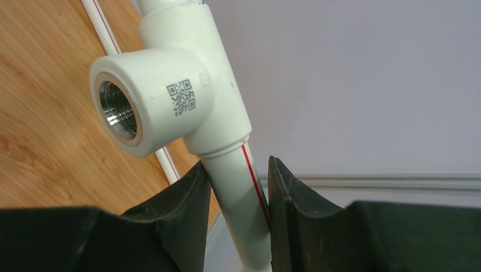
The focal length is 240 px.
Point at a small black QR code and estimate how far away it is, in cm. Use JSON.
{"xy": [181, 92], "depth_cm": 8.8}
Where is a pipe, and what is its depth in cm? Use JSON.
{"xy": [110, 42], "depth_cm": 45.3}
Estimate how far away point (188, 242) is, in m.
0.08
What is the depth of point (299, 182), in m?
0.10
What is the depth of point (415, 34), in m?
0.37
